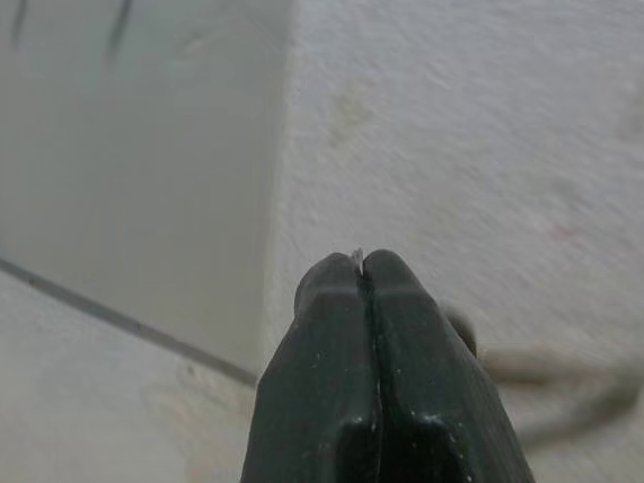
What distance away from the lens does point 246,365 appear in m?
0.166

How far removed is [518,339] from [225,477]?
144mm

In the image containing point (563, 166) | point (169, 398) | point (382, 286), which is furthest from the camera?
point (169, 398)

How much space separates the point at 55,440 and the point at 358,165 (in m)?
0.248

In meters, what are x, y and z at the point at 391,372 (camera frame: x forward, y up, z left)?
(0.062, -0.018, -0.009)

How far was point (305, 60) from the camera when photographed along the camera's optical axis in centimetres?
12.2

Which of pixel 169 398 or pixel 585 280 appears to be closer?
pixel 585 280

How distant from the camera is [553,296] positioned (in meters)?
0.106

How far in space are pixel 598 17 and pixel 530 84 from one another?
1.6cm

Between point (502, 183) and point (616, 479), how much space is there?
0.074m

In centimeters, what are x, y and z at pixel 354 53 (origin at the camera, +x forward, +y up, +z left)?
(11.5, 4.7, -0.8)

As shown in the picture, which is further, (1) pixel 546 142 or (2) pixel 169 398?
(2) pixel 169 398

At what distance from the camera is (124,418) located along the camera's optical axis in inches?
8.58

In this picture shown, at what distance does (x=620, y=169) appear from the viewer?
96 millimetres

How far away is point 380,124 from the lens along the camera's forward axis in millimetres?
115

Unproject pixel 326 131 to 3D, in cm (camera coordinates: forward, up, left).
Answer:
(12.2, 2.9, -0.1)

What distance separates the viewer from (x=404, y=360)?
0.063m

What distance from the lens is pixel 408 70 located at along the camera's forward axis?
0.359 feet

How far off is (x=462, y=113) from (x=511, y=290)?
0.141 ft

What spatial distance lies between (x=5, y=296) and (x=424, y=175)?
235 millimetres

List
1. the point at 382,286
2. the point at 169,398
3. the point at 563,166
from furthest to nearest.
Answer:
the point at 169,398
the point at 563,166
the point at 382,286

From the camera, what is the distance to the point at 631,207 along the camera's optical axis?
0.316 ft
